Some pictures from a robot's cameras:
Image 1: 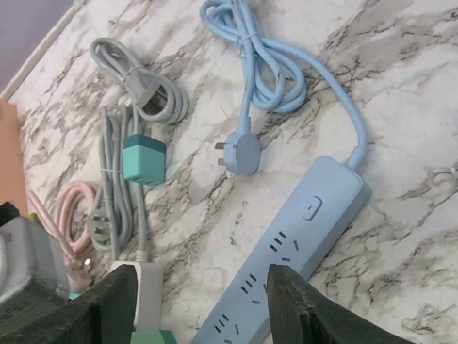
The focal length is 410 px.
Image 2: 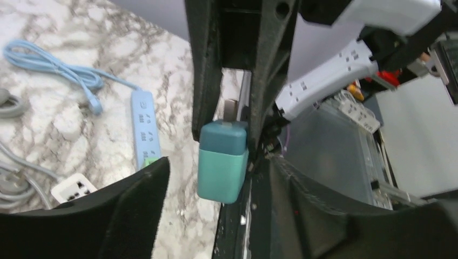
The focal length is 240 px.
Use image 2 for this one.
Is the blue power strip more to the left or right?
left

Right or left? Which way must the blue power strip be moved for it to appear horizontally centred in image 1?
left

